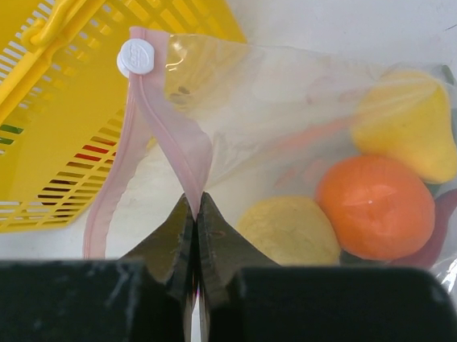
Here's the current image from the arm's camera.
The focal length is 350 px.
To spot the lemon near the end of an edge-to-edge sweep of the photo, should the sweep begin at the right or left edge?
left
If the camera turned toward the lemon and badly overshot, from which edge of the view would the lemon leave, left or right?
left
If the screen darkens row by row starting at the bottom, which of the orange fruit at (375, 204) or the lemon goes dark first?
the orange fruit
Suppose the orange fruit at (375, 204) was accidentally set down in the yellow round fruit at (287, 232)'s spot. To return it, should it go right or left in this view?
right
